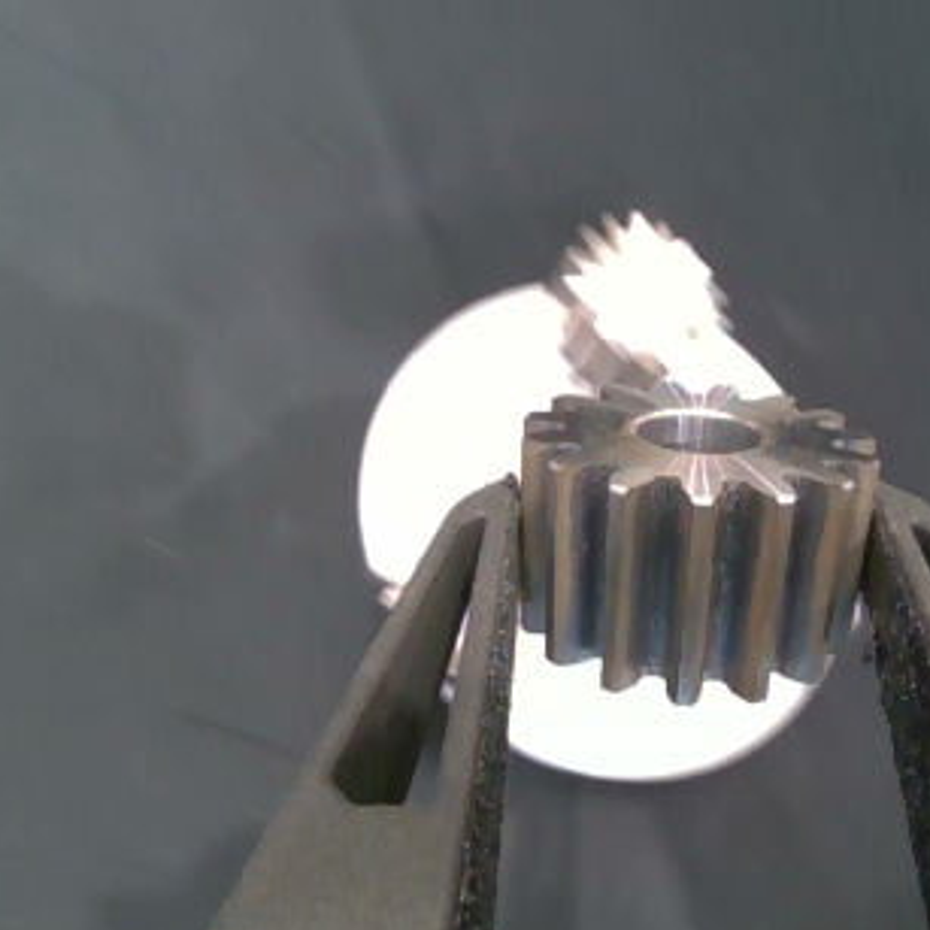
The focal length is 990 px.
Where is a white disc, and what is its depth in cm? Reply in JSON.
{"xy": [480, 377], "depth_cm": 27.1}
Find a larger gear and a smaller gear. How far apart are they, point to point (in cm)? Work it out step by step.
Larger gear: pixel (698, 489), depth ~ 10.6 cm
Smaller gear: pixel (637, 289), depth ~ 26.0 cm
Gap across the image ~ 6.1 cm
Depth gap = 26.0 - 10.6 = 15.4 cm
Straight-line distance = sqrt(gap across the image**2 + depth gap**2) = sqrt(6.1**2 + 15.4**2) = 16.6 cm
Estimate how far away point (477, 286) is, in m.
0.287
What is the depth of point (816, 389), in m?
0.319
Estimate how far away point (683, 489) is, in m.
0.106
